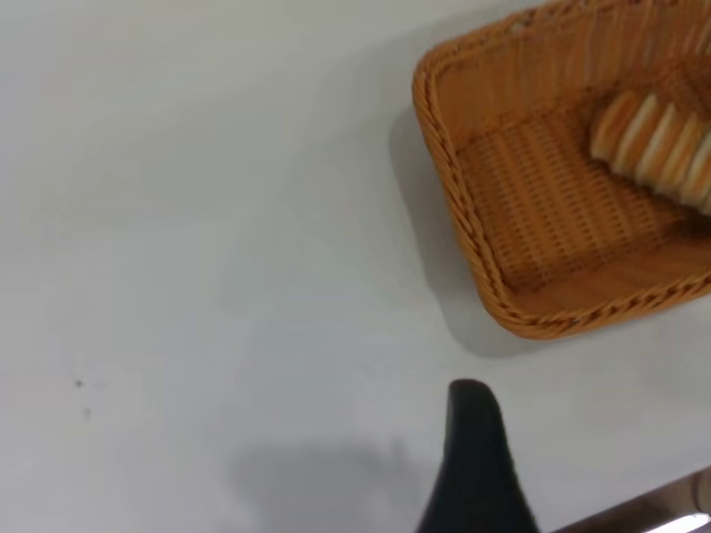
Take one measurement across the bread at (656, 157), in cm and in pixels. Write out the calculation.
True span ≈ 5.1 cm
Opposite edges: (644, 184), (679, 111)
Apparent span = √((679 - 644)² + (184 - 111)²) = 81 px
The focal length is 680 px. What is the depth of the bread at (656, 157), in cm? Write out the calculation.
Distance from the camera = focal length · true span / apparent span = 680 · 5.1 / 81 = 42.8 cm
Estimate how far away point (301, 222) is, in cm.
47.5
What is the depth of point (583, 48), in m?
0.458
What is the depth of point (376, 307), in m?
0.462
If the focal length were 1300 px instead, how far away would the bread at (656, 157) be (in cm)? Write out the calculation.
Distance from the camera = focal length · true span / apparent span = 1300 · 5.1 / 81 = 81.9 cm
